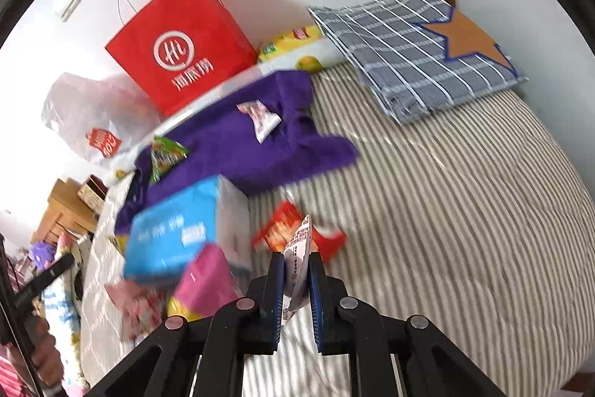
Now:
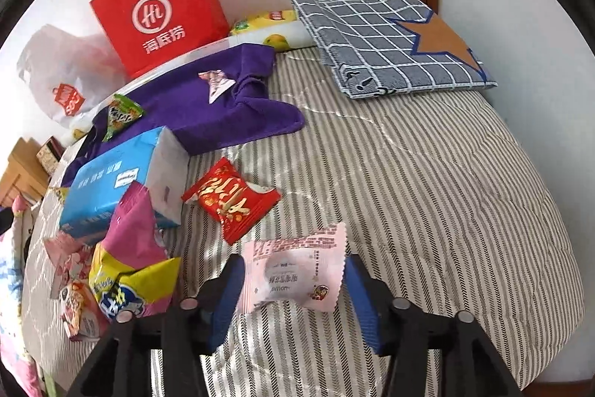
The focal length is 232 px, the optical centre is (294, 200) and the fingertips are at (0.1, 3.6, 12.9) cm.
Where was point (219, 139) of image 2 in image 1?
[275, 180]
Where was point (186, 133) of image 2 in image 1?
[242, 177]
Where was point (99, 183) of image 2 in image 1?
[163, 236]
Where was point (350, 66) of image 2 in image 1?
[391, 88]
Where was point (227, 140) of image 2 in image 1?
[284, 179]
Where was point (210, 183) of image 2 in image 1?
[276, 227]
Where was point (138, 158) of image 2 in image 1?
[201, 212]
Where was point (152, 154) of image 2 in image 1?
[216, 208]
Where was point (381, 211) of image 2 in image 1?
[441, 241]
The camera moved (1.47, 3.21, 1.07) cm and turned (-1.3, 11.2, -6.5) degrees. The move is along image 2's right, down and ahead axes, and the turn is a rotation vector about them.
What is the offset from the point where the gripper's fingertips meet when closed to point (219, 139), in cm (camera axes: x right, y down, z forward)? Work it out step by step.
Same point in image 1: (275, 180)
Lens distortion: too large to triangulate
Estimated depth ≈ 22.2 cm
Right of the camera ≈ -7.8 cm
Down from the camera ≈ -6.2 cm
From the fingertips = (right, down, depth) - fingertips = (-7.8, -6.2, 22.2) - (0.1, 3.6, 12.9) = (-7.9, -9.8, 9.3) cm
If I closed now, would that point be between the fingertips? no
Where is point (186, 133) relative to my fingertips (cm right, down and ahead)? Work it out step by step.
Same point in image 1: (242, 177)
Lens distortion: too large to triangulate
Estimated depth ≈ 20.7 cm
Right of the camera ≈ -10.8 cm
Down from the camera ≈ -6.7 cm
From the fingertips = (right, down, depth) - fingertips = (-10.8, -6.7, 20.7) - (0.1, 3.6, 12.9) = (-10.9, -10.3, 7.8) cm
If I closed now, would that point be between the fingertips? no
